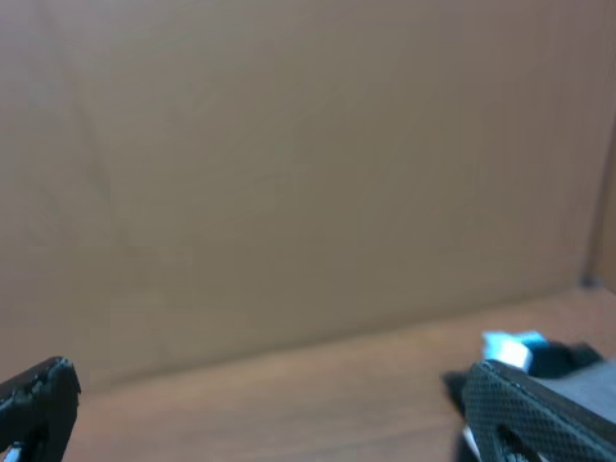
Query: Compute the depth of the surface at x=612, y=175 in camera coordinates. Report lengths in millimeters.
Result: 583 mm, roughly.
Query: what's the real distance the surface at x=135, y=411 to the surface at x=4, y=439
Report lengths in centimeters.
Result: That's roughly 54.1 cm.
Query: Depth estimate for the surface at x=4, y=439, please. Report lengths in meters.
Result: Approximately 0.066 m.
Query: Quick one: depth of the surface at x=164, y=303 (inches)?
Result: Looks like 21.5 in.
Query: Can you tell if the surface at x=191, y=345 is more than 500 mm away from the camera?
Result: Yes
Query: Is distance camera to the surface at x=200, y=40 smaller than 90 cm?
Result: Yes
